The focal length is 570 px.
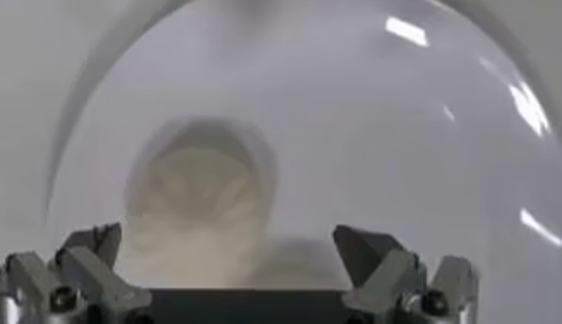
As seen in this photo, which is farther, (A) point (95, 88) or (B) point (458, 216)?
(B) point (458, 216)

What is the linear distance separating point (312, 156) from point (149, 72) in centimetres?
11.2

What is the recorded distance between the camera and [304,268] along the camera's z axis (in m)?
0.360

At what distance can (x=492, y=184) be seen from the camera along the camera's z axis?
375 mm

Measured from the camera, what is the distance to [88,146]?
1.037 ft

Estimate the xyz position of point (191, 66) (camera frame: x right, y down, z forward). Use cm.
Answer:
(-5.3, -5.7, 32.9)

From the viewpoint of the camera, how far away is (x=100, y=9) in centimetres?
32.9

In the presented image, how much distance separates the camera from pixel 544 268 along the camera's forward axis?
38.3 cm

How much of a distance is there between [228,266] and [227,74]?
4.57 inches

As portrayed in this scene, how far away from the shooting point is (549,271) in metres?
0.384

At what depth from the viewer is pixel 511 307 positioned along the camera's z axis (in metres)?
0.384

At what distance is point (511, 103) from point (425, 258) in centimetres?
10.8

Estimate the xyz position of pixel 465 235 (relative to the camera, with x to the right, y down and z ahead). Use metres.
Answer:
(0.112, 0.045, 0.376)

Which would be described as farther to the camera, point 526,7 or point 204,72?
point 526,7

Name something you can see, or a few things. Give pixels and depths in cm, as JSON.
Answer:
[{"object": "baozi", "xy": [201, 189], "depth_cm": 34.4}, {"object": "plate", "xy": [420, 131], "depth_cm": 36.7}]

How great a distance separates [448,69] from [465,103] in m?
0.024

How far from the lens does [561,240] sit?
382 millimetres
